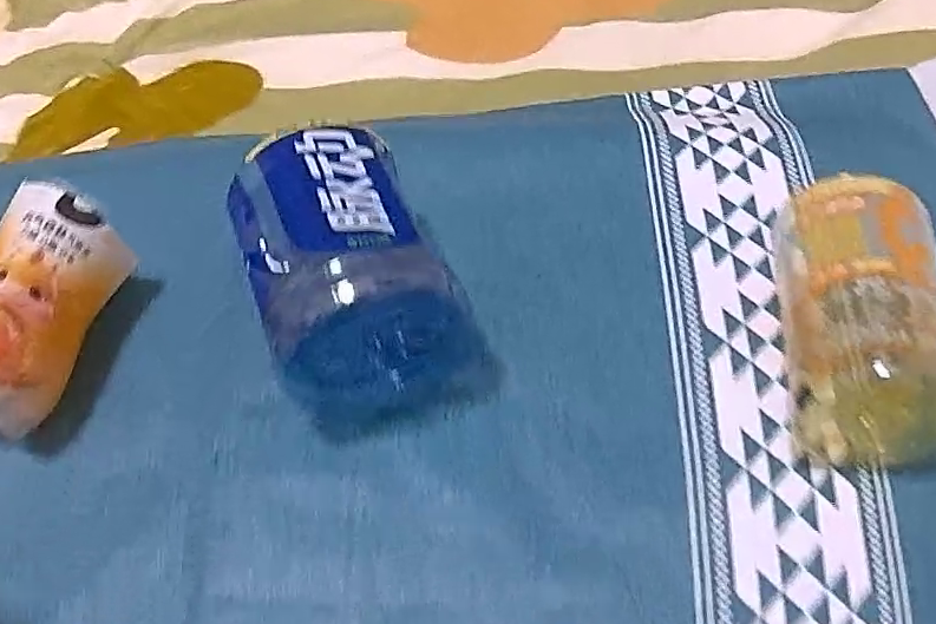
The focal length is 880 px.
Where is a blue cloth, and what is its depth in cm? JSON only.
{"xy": [431, 564], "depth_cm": 27.4}
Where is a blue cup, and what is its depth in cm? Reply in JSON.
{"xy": [360, 269], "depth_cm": 25.5}
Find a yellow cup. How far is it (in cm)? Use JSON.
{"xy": [868, 322], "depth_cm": 23.4}
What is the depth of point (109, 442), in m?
0.31
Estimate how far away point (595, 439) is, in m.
0.29
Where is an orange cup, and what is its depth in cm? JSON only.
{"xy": [24, 316], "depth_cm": 28.0}
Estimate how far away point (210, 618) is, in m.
0.27
